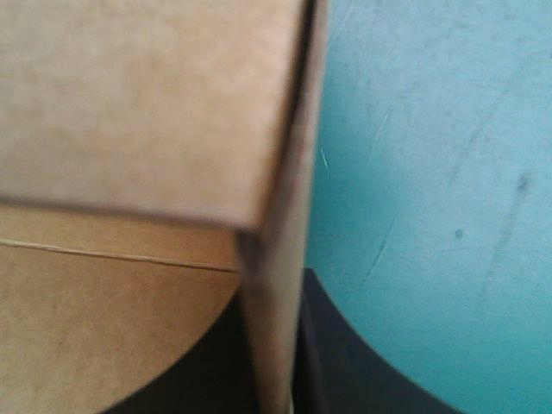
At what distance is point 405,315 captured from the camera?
8.71 inches

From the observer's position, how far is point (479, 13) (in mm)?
195

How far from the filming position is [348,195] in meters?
0.216

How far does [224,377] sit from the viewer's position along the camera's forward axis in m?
0.069

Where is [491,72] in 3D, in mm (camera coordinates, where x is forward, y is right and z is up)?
(198, 100, 53)

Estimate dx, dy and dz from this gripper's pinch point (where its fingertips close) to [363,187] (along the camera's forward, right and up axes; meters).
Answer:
(0.092, 0.043, 0.032)

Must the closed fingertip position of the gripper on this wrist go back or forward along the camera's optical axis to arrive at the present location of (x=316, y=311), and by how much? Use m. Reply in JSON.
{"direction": "back", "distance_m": 0.029}

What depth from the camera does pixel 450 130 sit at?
0.671 feet

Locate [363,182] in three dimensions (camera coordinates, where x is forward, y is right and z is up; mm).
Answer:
(214, 45, 2)

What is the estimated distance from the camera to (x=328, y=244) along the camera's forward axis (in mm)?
222

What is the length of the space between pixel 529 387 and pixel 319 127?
170 mm

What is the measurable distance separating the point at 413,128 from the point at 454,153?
0.075 ft

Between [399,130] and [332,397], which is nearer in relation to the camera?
[332,397]

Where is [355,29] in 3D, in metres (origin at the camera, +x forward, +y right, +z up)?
(0.203, 0.038, 0.075)

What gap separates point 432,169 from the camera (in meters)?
0.208

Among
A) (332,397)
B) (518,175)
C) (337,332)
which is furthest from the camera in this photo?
(518,175)

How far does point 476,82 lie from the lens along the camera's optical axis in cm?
20.0

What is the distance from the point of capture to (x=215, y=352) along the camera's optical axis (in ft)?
0.254

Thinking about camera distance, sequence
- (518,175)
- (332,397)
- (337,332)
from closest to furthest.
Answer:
(332,397)
(337,332)
(518,175)

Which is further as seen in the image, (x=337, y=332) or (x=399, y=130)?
(x=399, y=130)

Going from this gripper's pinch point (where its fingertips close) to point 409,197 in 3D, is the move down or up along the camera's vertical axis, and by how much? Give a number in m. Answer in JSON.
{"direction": "up", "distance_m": 0.027}

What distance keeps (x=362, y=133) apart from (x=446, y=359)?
124 mm

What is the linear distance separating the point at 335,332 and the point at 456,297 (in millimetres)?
155

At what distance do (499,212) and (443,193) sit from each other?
2.7 centimetres

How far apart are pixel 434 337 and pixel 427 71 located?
5.27 inches

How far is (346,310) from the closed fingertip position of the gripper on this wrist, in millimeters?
114

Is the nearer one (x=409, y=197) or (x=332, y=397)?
(x=332, y=397)
